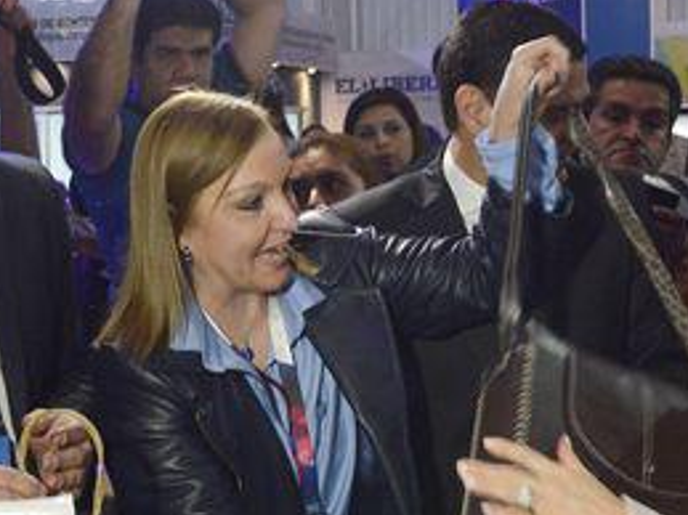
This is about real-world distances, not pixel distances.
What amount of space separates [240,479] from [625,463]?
0.71m

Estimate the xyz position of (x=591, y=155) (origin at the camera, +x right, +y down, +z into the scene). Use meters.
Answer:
(0.37, -0.15, 2.53)

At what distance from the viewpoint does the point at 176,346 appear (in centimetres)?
258

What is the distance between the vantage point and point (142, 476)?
2.54m

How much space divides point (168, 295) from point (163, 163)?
0.24 metres

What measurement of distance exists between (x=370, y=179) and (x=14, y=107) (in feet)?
3.95

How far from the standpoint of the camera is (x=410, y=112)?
22.1 feet

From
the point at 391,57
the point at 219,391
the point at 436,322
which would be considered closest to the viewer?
the point at 219,391

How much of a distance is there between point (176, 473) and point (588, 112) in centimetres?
298

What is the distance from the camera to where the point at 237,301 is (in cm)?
270

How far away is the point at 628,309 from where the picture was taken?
12.0ft

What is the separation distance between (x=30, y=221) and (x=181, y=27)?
7.76 feet

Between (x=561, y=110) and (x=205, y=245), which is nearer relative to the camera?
(x=205, y=245)

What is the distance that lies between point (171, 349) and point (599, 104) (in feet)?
9.44

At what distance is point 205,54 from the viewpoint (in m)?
5.17

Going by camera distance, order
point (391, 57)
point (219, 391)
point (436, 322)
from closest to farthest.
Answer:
point (219, 391)
point (436, 322)
point (391, 57)

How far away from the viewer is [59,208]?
2958 millimetres

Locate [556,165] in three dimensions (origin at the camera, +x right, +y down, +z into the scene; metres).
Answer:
(0.39, -0.17, 3.17)

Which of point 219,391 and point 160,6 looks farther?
point 160,6

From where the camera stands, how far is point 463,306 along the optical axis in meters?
3.04

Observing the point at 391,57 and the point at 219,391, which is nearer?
the point at 219,391

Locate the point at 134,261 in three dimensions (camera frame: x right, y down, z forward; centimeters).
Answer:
(-33, 1, 267)

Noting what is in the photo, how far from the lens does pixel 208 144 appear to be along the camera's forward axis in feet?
8.89
